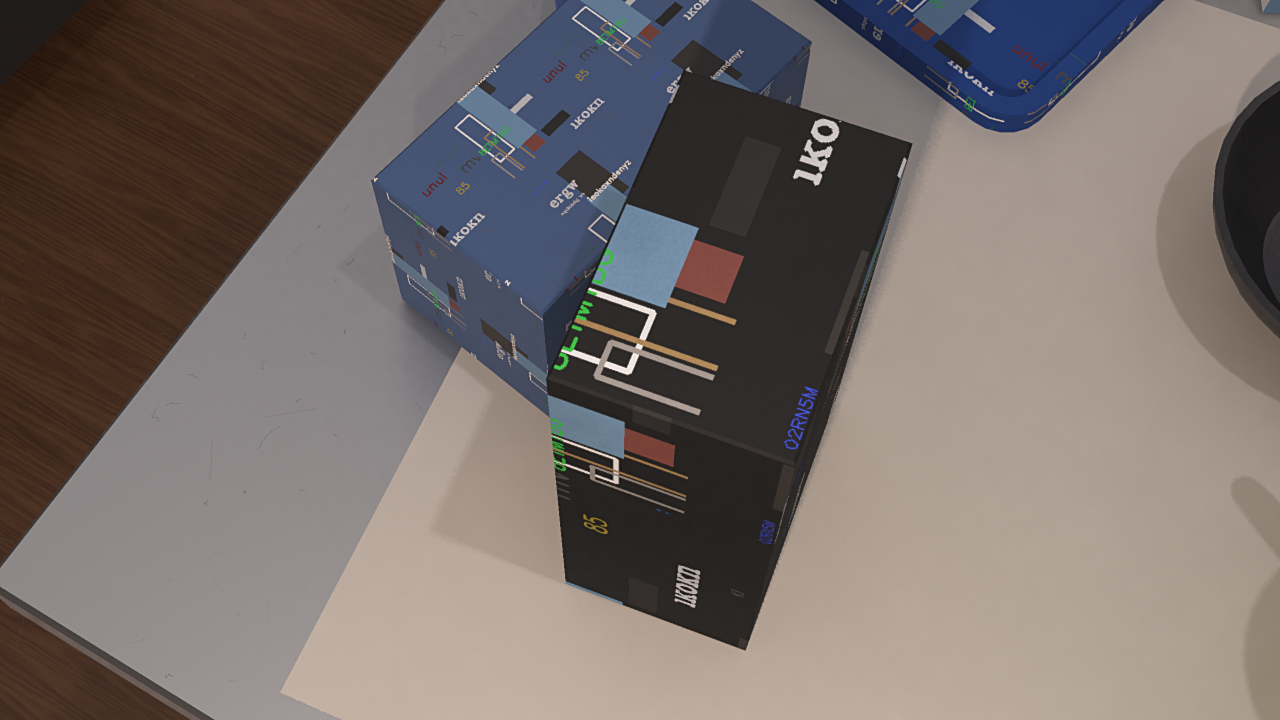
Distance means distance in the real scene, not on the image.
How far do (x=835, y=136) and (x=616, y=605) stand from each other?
18.3 centimetres

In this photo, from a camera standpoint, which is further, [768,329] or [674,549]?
[674,549]

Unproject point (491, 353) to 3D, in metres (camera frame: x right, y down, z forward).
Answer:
(-0.049, -0.002, 0.532)

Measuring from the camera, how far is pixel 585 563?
489 millimetres

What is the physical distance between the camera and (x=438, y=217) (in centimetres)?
48.2

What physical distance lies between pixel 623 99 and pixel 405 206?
75 millimetres

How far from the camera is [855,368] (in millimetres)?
550

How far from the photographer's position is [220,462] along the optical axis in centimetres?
53.3

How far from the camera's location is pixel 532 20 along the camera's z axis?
2.003 ft

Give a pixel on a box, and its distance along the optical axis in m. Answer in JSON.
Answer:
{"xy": [714, 351], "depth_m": 0.376}

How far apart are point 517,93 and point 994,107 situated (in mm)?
184

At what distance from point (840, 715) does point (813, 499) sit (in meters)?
0.071

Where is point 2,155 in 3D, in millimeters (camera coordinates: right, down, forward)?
(-612, -196, 1559)

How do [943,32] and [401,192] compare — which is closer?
[401,192]

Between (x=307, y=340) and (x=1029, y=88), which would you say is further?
(x=1029, y=88)

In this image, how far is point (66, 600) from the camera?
51.3 centimetres

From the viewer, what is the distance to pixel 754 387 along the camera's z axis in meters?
0.373

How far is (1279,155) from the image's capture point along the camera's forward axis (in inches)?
22.44
